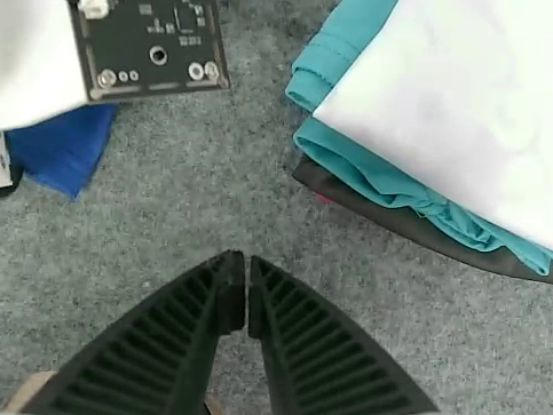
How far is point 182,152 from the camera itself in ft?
0.81

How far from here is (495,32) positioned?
188 mm

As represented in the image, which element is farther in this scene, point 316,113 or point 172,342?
point 316,113

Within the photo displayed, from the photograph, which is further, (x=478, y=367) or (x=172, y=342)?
(x=478, y=367)

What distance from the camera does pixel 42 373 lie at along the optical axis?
246mm

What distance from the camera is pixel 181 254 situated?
0.25 meters

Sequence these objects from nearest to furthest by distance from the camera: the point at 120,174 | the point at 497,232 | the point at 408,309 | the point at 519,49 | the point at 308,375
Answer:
the point at 308,375 < the point at 519,49 < the point at 497,232 < the point at 120,174 < the point at 408,309

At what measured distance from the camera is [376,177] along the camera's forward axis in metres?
0.22

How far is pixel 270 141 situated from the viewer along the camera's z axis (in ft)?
0.83

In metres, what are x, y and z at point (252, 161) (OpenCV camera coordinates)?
(-0.012, -0.022, 0.252)

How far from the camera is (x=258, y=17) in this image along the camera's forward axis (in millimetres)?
244

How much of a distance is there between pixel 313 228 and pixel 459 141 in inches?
3.68

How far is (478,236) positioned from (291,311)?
5.79 inches

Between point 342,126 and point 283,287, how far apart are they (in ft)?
0.29

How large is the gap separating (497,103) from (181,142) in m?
0.14

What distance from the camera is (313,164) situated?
0.23 m

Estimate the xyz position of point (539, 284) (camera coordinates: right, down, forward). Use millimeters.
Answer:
(144, 42, 284)

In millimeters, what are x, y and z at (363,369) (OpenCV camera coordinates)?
(16, 29, 95)

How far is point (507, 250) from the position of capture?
234 mm

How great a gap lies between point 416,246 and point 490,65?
0.11m

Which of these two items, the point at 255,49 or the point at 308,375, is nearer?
the point at 308,375

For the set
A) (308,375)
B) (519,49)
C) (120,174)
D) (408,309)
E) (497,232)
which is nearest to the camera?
(308,375)

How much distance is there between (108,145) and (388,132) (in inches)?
5.14
